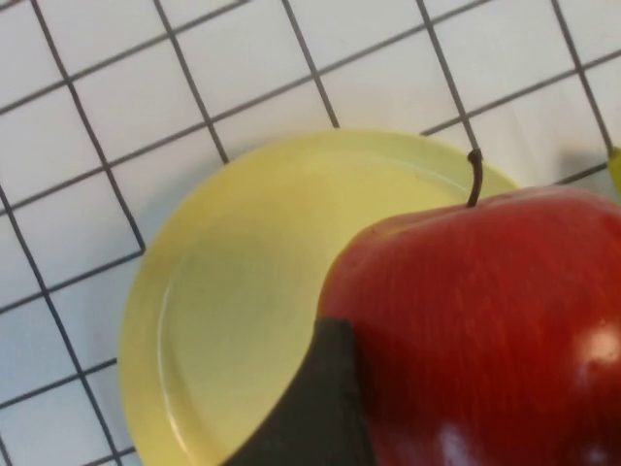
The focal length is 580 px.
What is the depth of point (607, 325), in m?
0.08
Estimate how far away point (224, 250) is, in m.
0.24
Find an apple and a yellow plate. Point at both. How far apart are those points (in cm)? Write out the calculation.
Apple: pixel (481, 306), depth ≈ 8.8 cm
Yellow plate: pixel (225, 293), depth ≈ 24.4 cm
Difference across the image ≈ 6.1 cm
Depth difference = 24.4 - 8.8 = 15.6 cm
Total distance = √(difference across the image² + depth difference²) = √(6.1² + 15.6²) = 16.8 cm
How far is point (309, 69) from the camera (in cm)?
23.5
